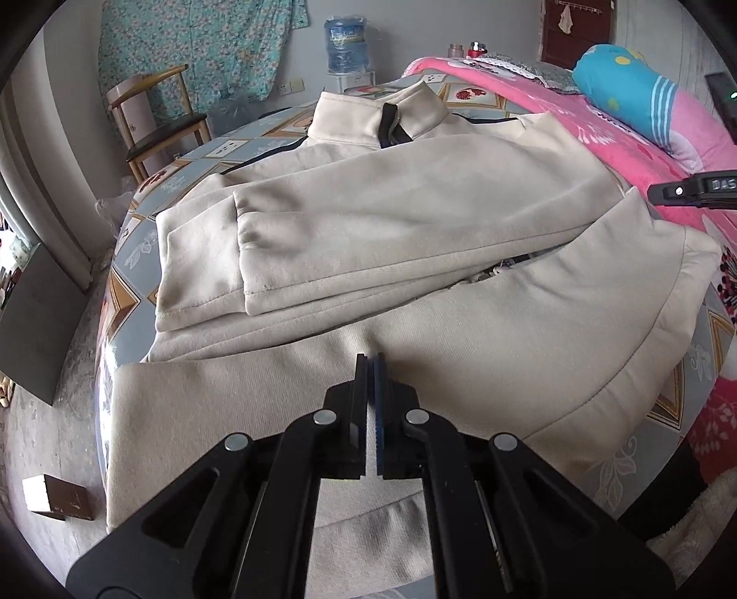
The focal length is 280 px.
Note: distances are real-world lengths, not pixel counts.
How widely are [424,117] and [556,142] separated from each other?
0.174 m

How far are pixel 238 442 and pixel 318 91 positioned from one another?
2081 millimetres

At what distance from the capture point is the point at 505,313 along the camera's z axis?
0.136 m

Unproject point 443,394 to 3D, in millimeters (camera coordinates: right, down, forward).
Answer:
(32, 44, 115)

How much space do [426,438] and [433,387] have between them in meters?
0.049

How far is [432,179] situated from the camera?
222mm

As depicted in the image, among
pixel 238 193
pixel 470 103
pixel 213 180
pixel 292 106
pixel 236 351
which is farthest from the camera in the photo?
pixel 292 106

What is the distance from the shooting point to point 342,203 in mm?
213

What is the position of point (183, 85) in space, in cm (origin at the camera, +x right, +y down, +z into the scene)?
(-94.2, -105.1, 89.1)

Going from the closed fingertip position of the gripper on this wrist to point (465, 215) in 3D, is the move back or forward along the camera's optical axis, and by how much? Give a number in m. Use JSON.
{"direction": "forward", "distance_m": 0.054}

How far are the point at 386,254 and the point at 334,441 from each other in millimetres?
103

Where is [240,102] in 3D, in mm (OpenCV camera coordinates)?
(-763, -1118, 1250)

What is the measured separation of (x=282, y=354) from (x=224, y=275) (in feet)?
0.212

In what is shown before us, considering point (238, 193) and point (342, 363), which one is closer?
point (342, 363)

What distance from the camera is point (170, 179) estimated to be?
1.070 feet

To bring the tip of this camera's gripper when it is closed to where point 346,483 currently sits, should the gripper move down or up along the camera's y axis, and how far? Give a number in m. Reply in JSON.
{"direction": "down", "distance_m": 0.041}

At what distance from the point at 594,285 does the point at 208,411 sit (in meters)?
0.233

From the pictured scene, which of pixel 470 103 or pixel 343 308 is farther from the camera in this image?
pixel 470 103

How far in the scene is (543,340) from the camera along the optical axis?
124 millimetres

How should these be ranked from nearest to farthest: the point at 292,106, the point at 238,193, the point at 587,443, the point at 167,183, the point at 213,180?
the point at 587,443
the point at 238,193
the point at 213,180
the point at 167,183
the point at 292,106

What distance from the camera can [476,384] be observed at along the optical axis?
0.116m

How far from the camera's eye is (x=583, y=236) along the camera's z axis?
16.7cm

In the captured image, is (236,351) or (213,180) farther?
(213,180)

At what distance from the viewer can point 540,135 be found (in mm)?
274

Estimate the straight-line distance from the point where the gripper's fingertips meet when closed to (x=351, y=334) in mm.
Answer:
19

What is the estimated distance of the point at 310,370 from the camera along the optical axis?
125 millimetres

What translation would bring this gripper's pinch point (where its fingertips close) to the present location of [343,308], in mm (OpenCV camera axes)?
(-14, -27, 16)
